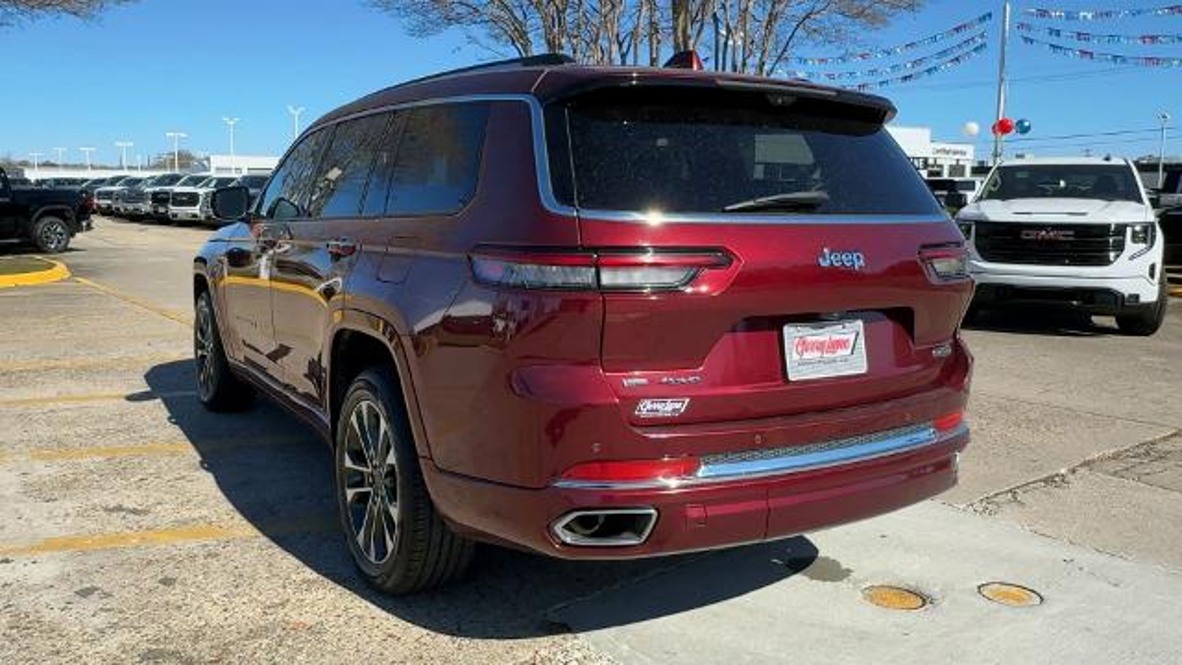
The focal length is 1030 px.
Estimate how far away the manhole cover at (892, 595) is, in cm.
369.7
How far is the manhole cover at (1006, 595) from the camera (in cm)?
372.1
